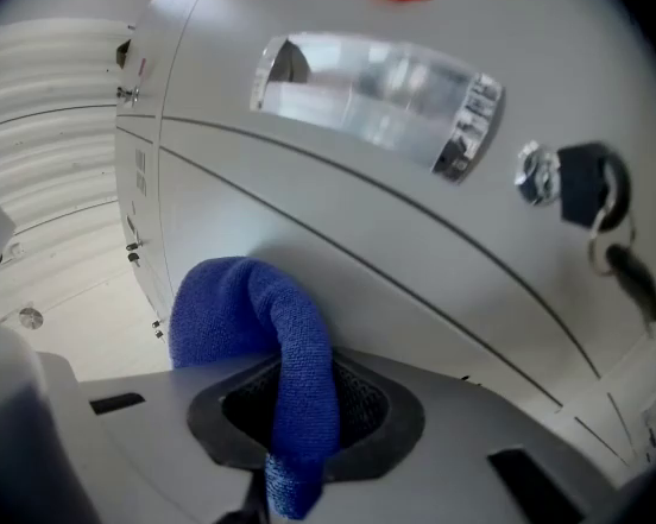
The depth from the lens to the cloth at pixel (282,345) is 0.09 m.
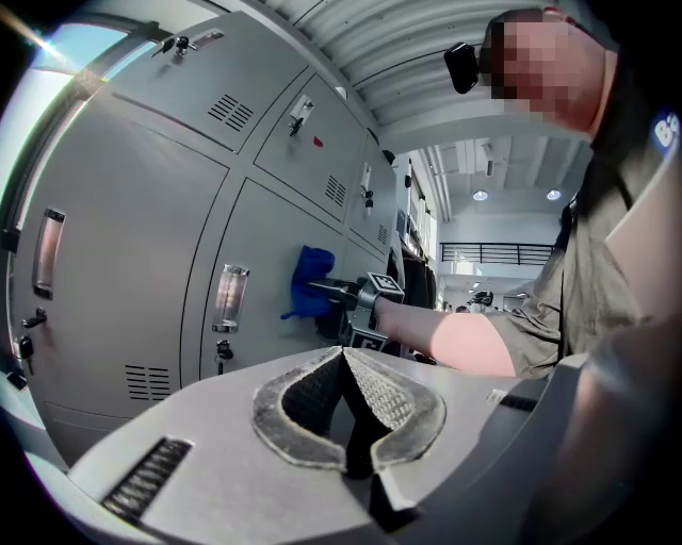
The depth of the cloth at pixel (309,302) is 0.28 m.
